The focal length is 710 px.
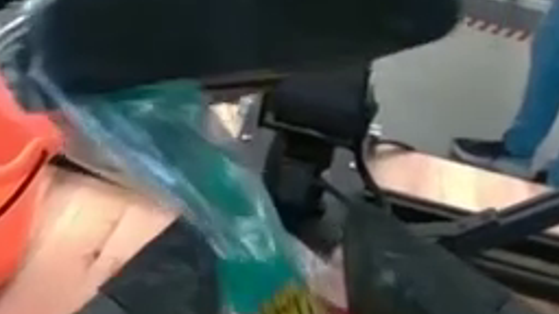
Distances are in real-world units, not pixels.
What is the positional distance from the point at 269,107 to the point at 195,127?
46.1 cm

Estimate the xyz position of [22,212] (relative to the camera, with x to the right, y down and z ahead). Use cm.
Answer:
(-16.8, 3.6, 45.3)

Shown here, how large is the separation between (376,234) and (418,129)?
2559mm

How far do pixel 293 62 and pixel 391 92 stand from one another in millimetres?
2707

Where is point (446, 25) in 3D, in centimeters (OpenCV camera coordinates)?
(3.1, -2.5, 13.4)

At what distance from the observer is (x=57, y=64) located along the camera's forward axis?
97mm

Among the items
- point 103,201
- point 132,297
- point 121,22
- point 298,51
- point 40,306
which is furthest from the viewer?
point 103,201

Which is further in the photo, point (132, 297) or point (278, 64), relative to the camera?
point (278, 64)

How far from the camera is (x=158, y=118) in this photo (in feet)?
0.360

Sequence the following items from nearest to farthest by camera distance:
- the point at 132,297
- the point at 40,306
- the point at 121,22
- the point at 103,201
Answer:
the point at 132,297
the point at 121,22
the point at 40,306
the point at 103,201

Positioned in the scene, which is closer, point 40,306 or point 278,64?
point 278,64

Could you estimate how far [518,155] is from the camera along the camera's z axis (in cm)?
235.2

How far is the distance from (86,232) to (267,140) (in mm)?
188

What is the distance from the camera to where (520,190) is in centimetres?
75.1

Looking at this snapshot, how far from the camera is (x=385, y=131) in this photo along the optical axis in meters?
2.530

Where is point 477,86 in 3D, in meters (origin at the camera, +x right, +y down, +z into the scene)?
(0.814, -0.298, 2.994)

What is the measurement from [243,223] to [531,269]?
56.7 centimetres

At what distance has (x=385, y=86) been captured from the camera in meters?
2.834

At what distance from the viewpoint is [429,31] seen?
135mm

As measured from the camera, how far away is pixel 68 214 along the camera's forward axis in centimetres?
58.3

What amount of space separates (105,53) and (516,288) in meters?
0.582

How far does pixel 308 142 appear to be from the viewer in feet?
1.943
